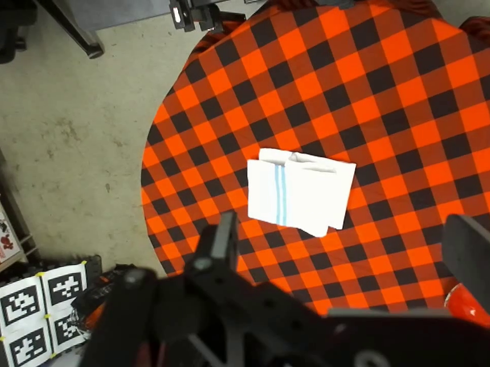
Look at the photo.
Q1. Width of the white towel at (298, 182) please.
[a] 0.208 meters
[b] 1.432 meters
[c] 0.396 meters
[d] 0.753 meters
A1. [a] 0.208 meters

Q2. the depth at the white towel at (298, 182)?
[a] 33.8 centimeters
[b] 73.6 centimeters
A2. [b] 73.6 centimeters

